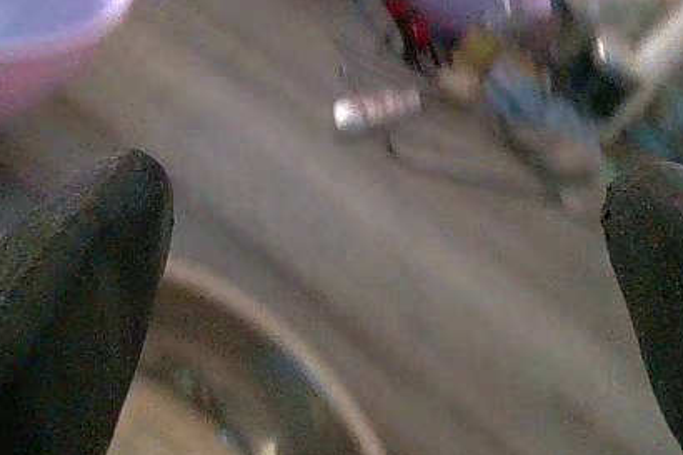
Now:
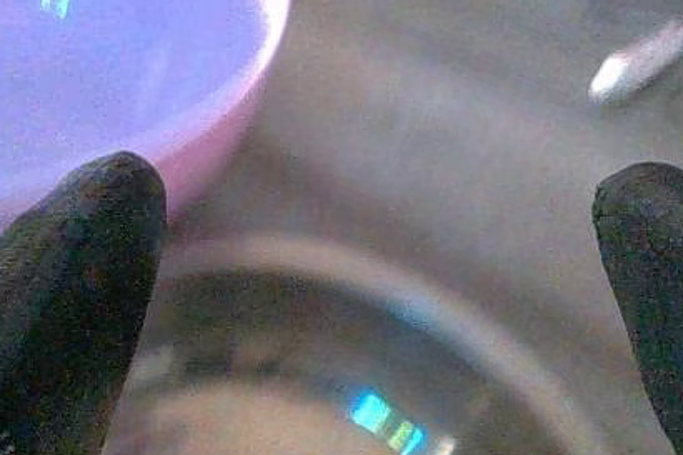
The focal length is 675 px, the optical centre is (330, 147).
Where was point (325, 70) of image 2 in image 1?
[131, 53]
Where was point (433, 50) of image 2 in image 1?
[222, 63]
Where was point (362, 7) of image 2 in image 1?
[170, 15]
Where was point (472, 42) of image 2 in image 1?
[253, 66]
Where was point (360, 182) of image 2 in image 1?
[146, 139]
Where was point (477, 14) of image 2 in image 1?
[261, 47]
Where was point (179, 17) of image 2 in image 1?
out of view
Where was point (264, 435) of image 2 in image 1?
hidden
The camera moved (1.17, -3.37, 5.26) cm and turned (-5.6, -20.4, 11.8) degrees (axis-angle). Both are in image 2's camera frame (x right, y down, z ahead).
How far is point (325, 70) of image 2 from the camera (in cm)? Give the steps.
In image 1: (131, 53)
Lens distortion: small
Without the rotation = (131, 53) rotated by (5.6, 20.4, -11.8) degrees = (353, 7)
Disparity in y = 7 - 70 = -63 px
Pixels from centre = 7 - 147 = -140 px
Depth = (focal length * move down - pixels from centre * move ahead) / disparity = (675 * (-3.37) - (-140) * 5.26) / (-63) = (-2274.75 - (-736.4)) / (-63) = -1538.35 / (-63) = 24.4 cm
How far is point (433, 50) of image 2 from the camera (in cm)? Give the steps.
In image 1: (222, 63)
Lens distortion: small
Without the rotation = (222, 63) rotated by (5.6, 20.4, -11.8) degrees = (441, -6)
Disparity in y = -6 - 50 = -56 px
Pixels from centre = -6 - 147 = -153 px
Depth = (focal length * move down - pixels from centre * move ahead) / disparity = (675 * (-3.37) - (-153) * 5.26) / (-56) = (-2274.75 - (-804.78)) / (-56) = -1469.97 / (-56) = 26.2 cm
